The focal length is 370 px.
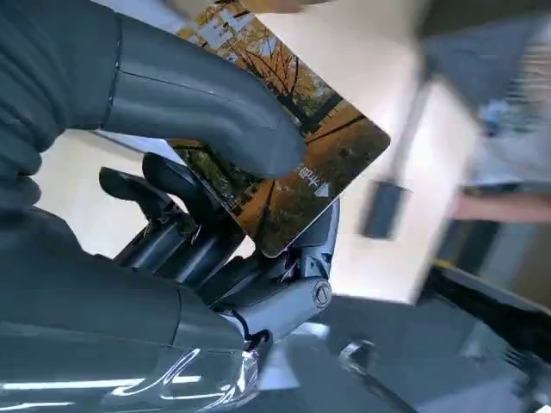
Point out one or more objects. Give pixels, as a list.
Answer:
- card (324, 159)

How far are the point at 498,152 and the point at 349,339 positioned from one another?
1.52 metres

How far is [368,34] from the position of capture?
0.37 metres

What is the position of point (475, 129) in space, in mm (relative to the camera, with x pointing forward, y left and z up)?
(551, -306, 118)

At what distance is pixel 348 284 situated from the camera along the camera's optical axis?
0.49 metres

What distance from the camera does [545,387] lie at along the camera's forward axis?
1.55 metres

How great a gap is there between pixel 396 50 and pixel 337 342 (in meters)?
1.88

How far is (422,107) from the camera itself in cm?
45.2

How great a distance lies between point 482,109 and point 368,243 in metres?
0.26

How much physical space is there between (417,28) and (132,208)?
34.4cm

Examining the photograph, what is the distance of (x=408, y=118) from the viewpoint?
44.7 cm

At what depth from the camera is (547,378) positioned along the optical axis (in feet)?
5.10

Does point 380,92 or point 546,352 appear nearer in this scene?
point 380,92

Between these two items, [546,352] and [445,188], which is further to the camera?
[546,352]

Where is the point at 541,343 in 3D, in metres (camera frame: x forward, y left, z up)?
(1.661, -1.255, -0.647)

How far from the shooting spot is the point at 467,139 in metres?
0.55

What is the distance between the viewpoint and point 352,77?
38.1 cm

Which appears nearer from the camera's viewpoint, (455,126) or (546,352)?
(455,126)
